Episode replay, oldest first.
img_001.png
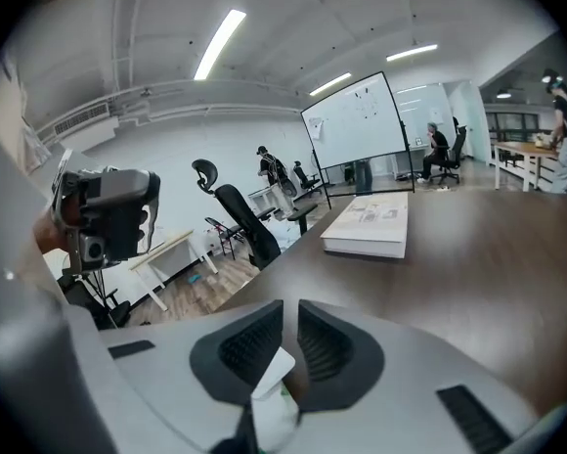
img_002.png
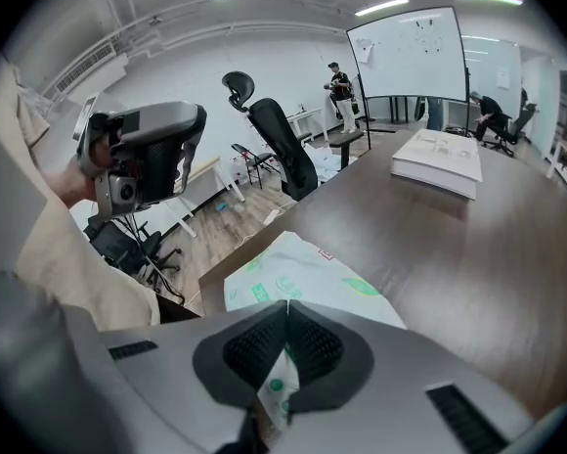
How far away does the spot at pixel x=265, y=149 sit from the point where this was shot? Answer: 2.56 m
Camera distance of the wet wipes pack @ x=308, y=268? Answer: 0.13 m
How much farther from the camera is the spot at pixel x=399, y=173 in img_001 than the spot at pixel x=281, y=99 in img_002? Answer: 0.68 m
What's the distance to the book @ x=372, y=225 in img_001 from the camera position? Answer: 0.29 m
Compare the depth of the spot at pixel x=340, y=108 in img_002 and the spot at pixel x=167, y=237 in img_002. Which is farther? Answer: The spot at pixel x=340, y=108 in img_002
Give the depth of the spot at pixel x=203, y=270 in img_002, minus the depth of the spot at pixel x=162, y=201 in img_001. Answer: -0.85 m
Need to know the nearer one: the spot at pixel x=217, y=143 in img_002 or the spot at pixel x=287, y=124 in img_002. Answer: The spot at pixel x=287, y=124 in img_002
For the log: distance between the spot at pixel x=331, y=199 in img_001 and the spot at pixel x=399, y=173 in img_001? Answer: 2.17 m
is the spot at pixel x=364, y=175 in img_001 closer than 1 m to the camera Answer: No
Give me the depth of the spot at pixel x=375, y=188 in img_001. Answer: 3.08 m
